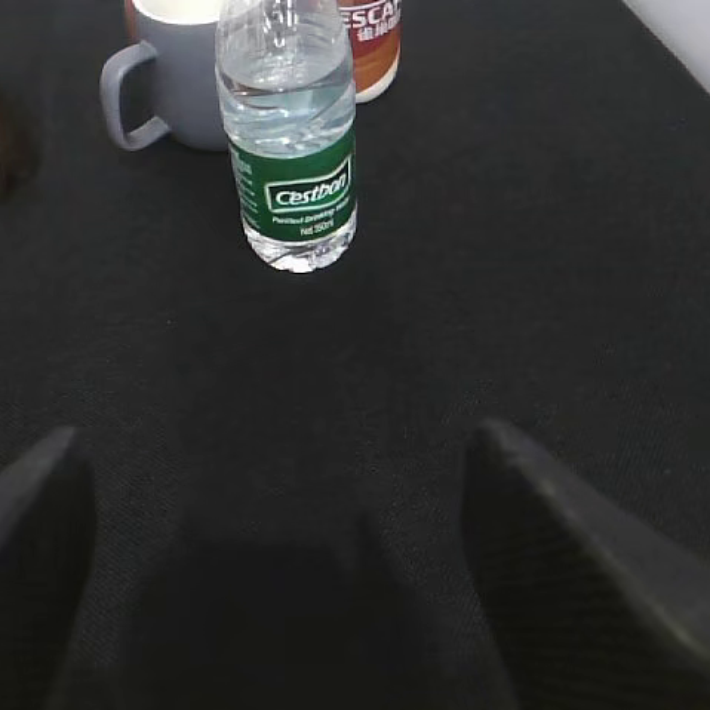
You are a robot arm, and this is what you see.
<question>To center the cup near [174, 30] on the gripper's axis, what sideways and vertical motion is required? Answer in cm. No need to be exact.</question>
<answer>left by 4 centimeters, up by 6 centimeters</answer>
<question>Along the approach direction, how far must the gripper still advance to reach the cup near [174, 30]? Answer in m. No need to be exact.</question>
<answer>~0.22 meters</answer>
